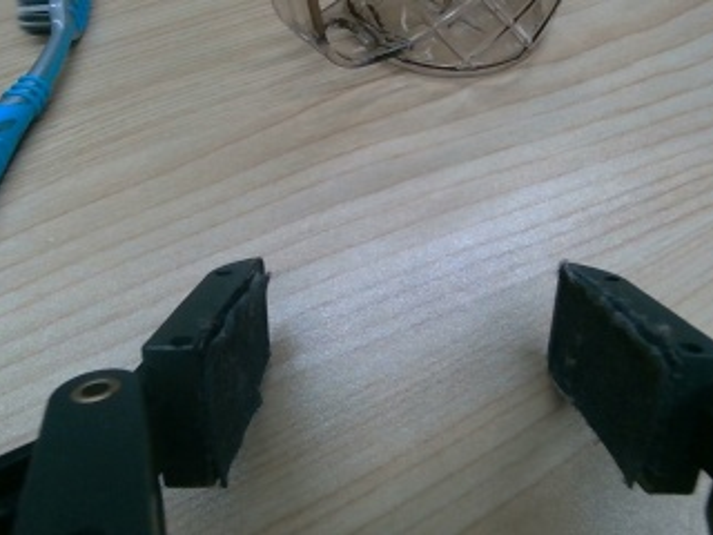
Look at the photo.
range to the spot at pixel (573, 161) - 13.5 cm.
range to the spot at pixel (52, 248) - 12.1 cm.
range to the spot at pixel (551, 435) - 9.8 cm.
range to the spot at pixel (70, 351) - 10.7 cm.
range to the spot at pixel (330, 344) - 10.8 cm.
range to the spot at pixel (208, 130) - 14.1 cm.
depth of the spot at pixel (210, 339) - 6.8 cm.
